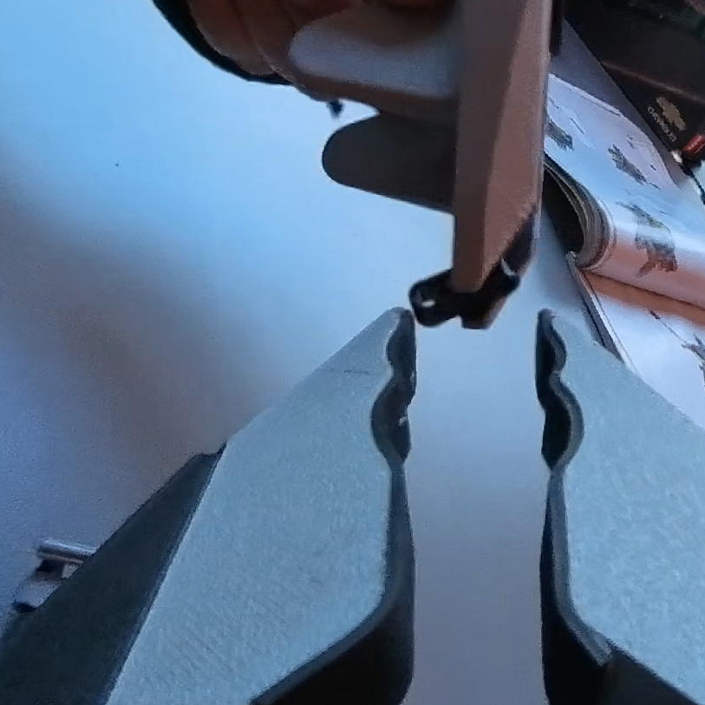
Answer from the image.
Say which is more distant from the camera: the grey table located at <7, 273> or the open instruction booklet located at <664, 238>.
a) the grey table
b) the open instruction booklet
b) the open instruction booklet

I need to know: is the black box located at <674, 60> nearer the camera than point <604, 678> is?
a) Yes
b) No
b) No

what is distance of point <146, 532> to the camera
a) 2.6 cm
b) 16.0 cm
c) 4.7 cm
d) 8.7 cm
d) 8.7 cm

Point <205, 488> is how far from the camera?
a) 9.3 cm
b) 6.4 cm
c) 3.0 cm
d) 4.3 cm
a) 9.3 cm

